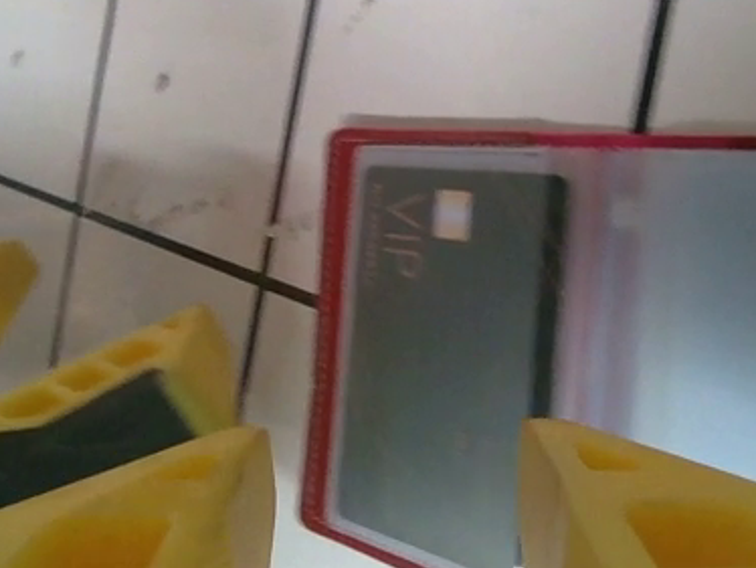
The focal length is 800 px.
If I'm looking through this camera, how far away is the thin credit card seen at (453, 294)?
18.3cm
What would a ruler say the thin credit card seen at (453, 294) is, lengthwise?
8.9cm
